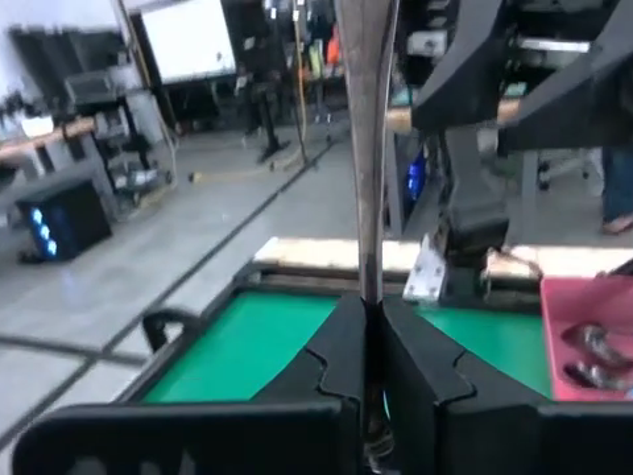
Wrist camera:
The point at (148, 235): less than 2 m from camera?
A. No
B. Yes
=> A
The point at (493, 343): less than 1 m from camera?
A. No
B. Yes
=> B
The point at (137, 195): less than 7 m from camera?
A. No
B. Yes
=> B
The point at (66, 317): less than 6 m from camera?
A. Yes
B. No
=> A
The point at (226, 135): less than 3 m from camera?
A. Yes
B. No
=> B
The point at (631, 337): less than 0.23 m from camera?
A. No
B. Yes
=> A
